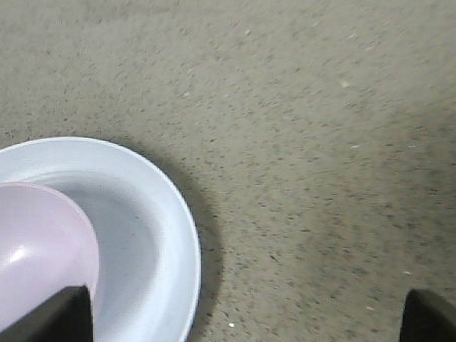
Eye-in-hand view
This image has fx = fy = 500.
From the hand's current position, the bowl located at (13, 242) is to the left.
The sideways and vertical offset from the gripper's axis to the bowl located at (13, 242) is 169 millimetres left and 87 millimetres down.
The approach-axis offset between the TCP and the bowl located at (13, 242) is 227 millimetres.
